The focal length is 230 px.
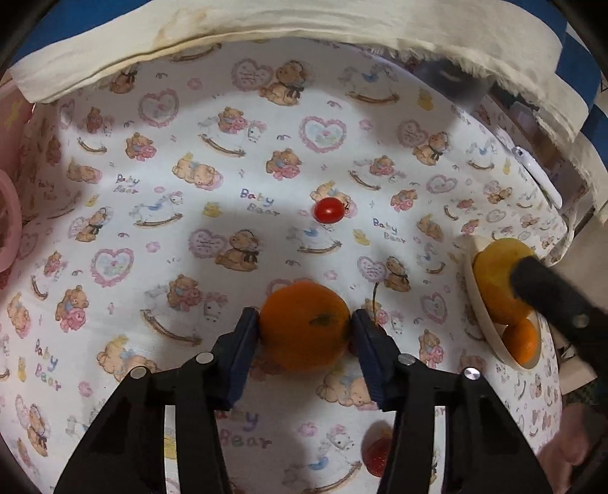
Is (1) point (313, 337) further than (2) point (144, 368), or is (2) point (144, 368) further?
(1) point (313, 337)

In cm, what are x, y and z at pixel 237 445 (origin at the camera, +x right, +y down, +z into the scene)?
(-3.4, 9.9, 8.7)

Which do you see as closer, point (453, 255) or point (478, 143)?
point (478, 143)

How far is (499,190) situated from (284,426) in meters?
0.307

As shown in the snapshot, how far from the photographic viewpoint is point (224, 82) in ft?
0.404

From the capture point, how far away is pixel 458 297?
0.203 meters

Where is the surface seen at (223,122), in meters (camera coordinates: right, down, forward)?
(-0.060, -0.100, 0.151)

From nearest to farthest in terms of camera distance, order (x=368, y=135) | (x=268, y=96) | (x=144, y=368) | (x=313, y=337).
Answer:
(x=144, y=368) → (x=313, y=337) → (x=268, y=96) → (x=368, y=135)

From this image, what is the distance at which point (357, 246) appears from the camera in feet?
0.657

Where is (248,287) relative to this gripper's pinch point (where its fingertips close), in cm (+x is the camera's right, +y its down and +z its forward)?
(-3.5, -1.3, 1.6)

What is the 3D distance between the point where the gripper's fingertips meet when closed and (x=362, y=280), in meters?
0.069

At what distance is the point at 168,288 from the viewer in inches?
5.05

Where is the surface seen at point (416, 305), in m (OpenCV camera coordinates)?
(0.098, 0.044, 0.180)

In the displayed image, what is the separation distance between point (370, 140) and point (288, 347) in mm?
161

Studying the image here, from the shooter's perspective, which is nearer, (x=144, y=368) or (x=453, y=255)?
(x=144, y=368)

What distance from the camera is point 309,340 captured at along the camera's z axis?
0.104 meters

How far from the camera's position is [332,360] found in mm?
112

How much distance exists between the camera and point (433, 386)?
0.060 metres

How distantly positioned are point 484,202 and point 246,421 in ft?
1.042

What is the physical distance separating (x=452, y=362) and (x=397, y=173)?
17.6 cm

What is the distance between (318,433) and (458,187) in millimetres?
251

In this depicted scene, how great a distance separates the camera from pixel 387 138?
6.44 inches

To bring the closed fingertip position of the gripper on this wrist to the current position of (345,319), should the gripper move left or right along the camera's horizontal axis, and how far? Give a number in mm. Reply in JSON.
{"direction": "right", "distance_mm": 22}

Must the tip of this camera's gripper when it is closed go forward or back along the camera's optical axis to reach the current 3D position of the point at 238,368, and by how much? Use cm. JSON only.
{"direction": "back", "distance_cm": 5.3}

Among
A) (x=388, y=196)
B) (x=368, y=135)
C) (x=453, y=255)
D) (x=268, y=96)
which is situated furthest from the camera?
(x=453, y=255)

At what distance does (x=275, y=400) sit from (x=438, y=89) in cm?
27.7

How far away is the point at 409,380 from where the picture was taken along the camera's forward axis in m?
0.065
